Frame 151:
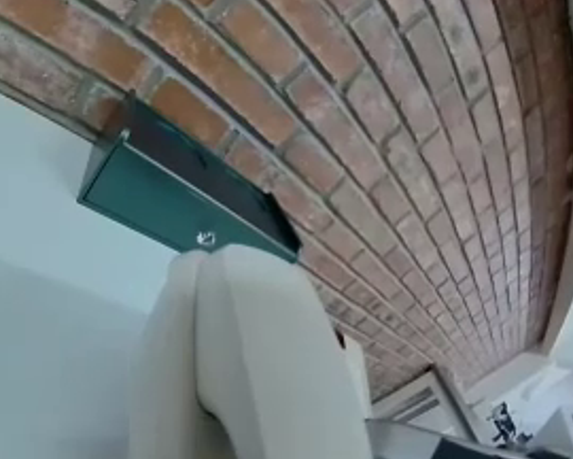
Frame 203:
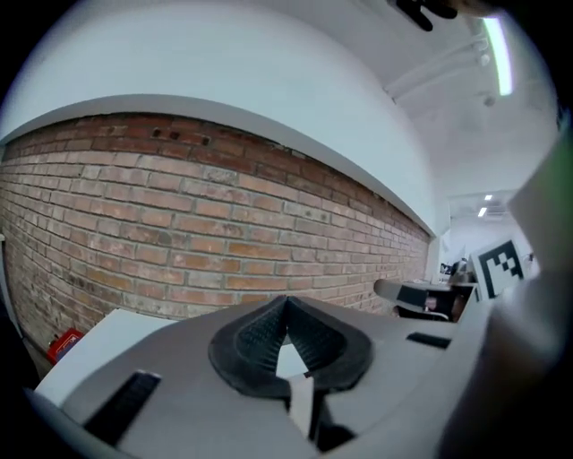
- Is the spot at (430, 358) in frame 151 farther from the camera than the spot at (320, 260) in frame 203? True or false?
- True
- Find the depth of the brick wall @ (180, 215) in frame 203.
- 36.7 cm
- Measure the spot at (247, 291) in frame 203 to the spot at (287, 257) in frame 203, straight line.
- 19.8 cm
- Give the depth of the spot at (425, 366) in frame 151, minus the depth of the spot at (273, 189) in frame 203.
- 86.2 cm
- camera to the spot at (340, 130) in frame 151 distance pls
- 48.8 cm
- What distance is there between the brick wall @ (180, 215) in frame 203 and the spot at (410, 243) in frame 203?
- 185.8 cm
